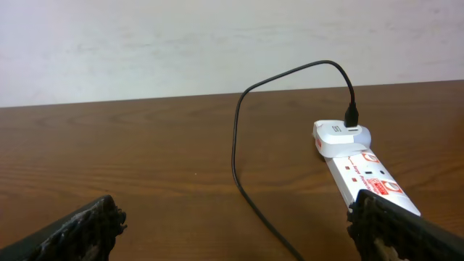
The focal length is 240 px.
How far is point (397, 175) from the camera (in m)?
0.321
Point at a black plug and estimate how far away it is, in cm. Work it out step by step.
Location: (351, 114)
Edge pixels: (351, 103), (351, 127)
Apparent size = 127 - 103 = 24 px
Actual size: about 3.3 cm
Distance from the camera = focal length * actual size / apparent size = 240 * 3.3 / 24 = 33.0 cm
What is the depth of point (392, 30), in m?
0.521
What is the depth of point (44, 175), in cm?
39.3
